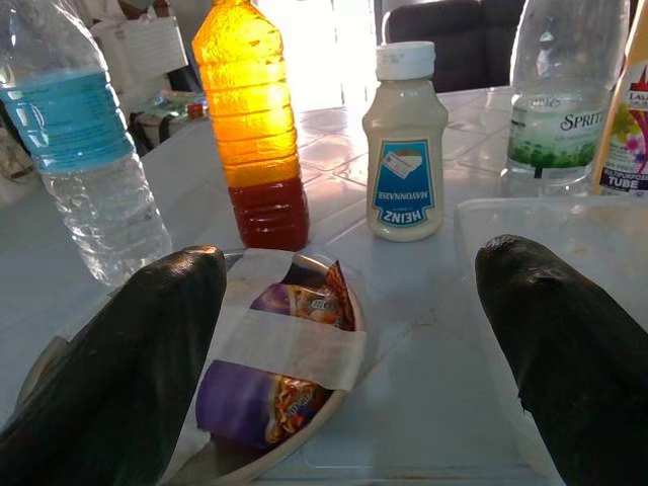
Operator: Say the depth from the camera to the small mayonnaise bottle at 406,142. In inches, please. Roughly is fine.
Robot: 11
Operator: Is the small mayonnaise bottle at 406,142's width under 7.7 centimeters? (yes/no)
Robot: Yes.
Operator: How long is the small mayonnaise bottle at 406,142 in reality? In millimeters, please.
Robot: 139
